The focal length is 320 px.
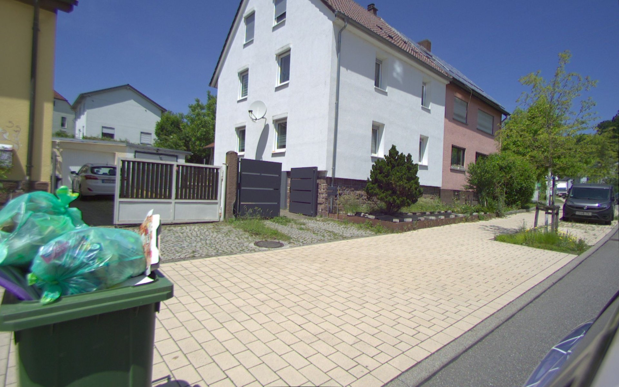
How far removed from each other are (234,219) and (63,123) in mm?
70493

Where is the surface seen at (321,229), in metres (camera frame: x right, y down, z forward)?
(0.47, 1.10, 9.27)

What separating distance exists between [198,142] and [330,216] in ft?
71.6

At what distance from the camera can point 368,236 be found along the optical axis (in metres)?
8.43

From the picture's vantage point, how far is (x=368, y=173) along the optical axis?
13.0 metres

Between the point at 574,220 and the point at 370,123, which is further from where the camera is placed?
the point at 574,220

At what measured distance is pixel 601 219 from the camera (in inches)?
561

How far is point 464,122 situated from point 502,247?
1333cm

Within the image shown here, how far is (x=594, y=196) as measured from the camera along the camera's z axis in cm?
1497

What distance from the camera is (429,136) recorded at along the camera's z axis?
16.2 m

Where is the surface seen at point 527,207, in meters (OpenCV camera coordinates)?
(13.24, 1.02, 19.10)

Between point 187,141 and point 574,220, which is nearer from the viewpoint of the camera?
point 574,220

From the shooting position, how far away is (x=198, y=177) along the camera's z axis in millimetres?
8602

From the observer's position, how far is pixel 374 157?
13257 mm

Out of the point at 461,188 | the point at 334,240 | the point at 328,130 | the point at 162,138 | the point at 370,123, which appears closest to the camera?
the point at 334,240

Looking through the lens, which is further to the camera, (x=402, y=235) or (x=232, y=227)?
(x=402, y=235)

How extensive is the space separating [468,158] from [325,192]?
12.4 meters

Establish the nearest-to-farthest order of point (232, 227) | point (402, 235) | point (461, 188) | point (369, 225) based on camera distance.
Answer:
point (232, 227) → point (402, 235) → point (369, 225) → point (461, 188)

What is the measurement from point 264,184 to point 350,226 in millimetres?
2995

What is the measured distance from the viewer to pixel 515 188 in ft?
60.4

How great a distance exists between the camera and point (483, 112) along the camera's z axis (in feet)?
69.1

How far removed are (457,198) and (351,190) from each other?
6860mm

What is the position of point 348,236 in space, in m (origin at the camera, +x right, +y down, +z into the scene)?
(1.13, 1.18, 8.45)
